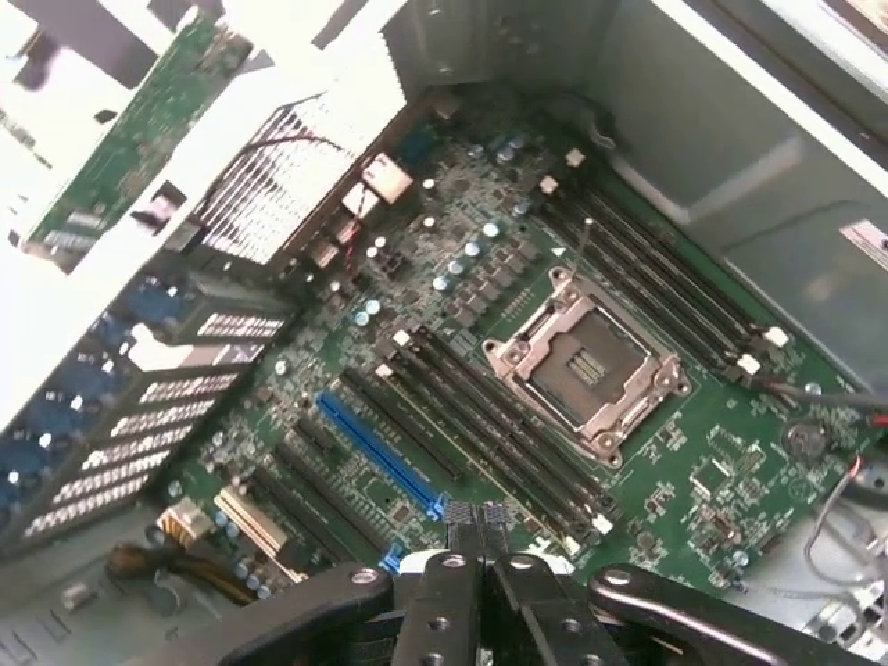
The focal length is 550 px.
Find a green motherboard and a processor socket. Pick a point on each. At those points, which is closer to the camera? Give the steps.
Green motherboard: pixel (204, 56), depth ~ 28.0 cm
Processor socket: pixel (584, 364), depth ~ 30.8 cm
Depths: 28.0 < 30.8
Answer: green motherboard
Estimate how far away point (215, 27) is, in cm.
27.4
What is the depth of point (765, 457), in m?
0.301
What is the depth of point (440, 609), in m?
0.089
